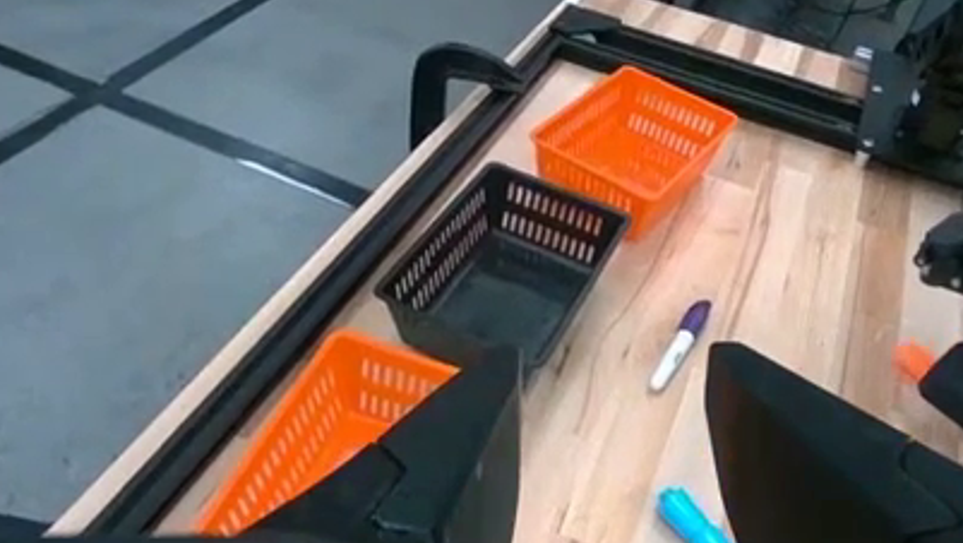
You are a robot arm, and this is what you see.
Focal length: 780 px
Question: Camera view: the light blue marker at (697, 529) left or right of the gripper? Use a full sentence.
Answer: To line up with the light blue marker at (697, 529), the gripper must shift right.

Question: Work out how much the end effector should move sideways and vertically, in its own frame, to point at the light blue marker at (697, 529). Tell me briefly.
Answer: Shift 6.8 centimeters right and 22.9 centimeters down.

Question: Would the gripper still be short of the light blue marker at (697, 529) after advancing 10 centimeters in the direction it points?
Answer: Yes

